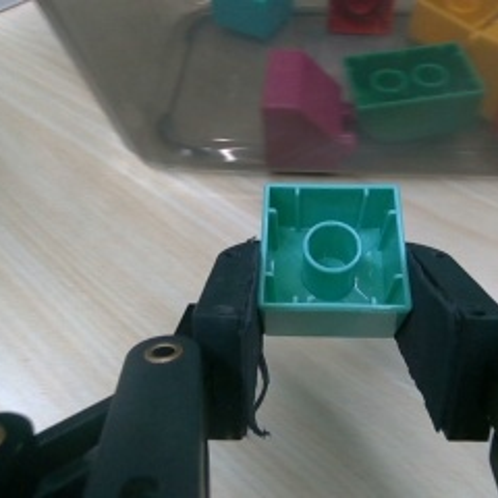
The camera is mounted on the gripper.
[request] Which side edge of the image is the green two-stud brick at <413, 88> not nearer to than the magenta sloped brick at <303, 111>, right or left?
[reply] left
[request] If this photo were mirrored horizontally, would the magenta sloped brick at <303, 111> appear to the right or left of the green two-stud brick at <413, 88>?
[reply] right
